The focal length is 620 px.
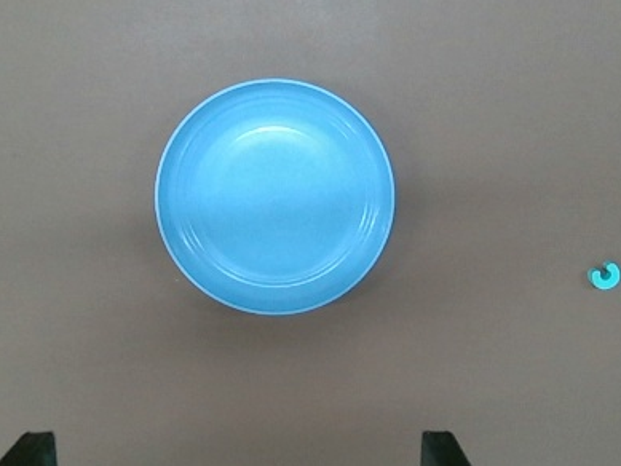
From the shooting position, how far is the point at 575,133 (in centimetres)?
52.9

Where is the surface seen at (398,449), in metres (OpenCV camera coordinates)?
(0.081, 0.201, 0.586)

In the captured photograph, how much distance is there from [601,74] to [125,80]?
0.395 metres

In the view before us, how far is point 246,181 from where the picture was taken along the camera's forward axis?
0.517 metres

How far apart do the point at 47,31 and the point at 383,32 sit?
0.905 ft

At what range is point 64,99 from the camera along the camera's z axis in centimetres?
50.2

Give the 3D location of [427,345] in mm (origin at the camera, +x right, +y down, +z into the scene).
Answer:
(104, 101, 564)

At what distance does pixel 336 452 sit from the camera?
22.98 inches

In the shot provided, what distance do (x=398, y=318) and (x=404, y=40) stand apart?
0.239 m

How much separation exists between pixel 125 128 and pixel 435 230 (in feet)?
0.912

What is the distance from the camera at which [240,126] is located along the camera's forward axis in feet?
1.662

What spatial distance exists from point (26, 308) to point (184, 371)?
0.496 ft

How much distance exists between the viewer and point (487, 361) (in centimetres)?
57.1

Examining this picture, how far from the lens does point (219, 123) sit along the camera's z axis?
0.503 meters

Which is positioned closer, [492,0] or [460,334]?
[492,0]

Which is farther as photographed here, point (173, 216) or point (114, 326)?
point (114, 326)

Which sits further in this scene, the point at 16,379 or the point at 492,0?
the point at 16,379

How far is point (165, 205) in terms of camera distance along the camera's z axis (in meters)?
0.506

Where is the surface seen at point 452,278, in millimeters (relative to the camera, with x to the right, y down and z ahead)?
(124, 40, 552)

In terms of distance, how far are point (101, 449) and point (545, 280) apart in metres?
0.433

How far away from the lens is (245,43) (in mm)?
499
